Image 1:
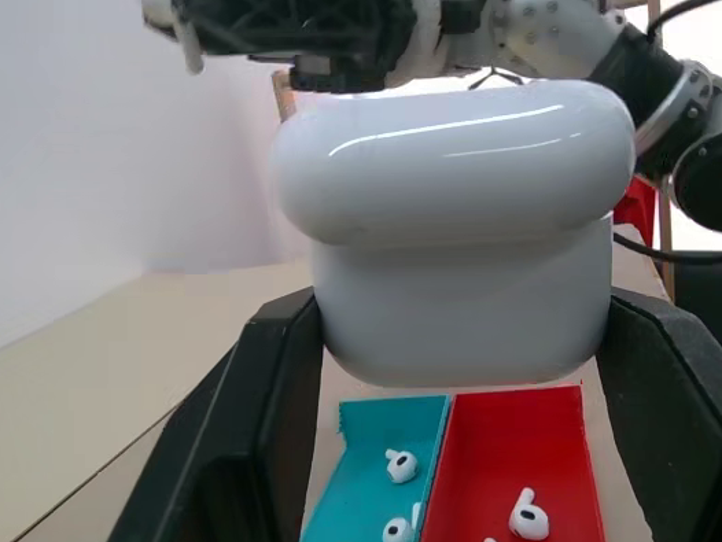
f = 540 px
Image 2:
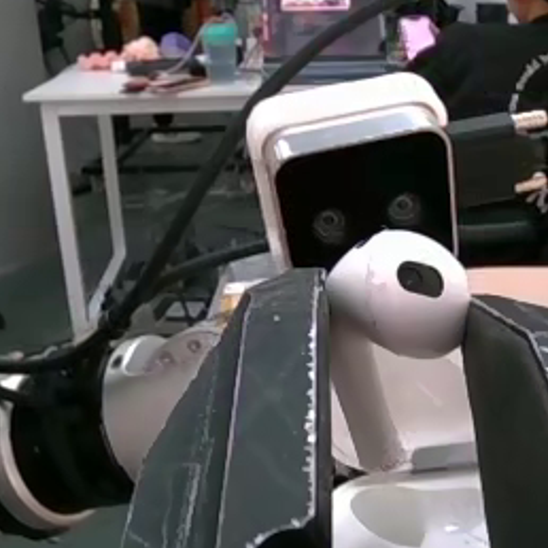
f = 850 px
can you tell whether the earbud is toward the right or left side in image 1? right
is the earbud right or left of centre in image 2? right
